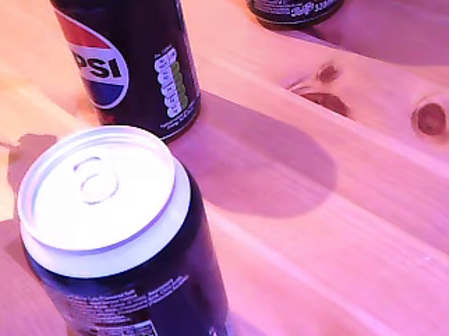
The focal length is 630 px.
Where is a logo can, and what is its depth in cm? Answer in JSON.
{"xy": [120, 24], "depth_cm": 31.1}
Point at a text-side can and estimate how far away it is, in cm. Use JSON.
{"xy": [120, 247], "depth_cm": 19.4}
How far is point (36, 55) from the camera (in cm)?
46.7
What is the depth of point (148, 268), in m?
0.197
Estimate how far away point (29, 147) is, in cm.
40.5
